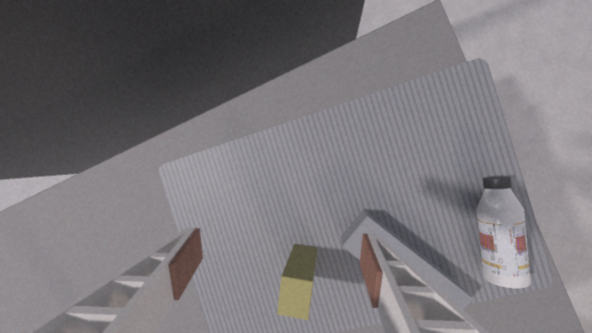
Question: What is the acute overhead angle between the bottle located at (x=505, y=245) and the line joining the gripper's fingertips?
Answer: Around 82°

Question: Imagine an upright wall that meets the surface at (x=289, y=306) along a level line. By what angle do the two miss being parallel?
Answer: Around 90°

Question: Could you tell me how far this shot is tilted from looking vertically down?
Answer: Around 8°

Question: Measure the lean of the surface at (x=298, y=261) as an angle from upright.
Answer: Around 0°

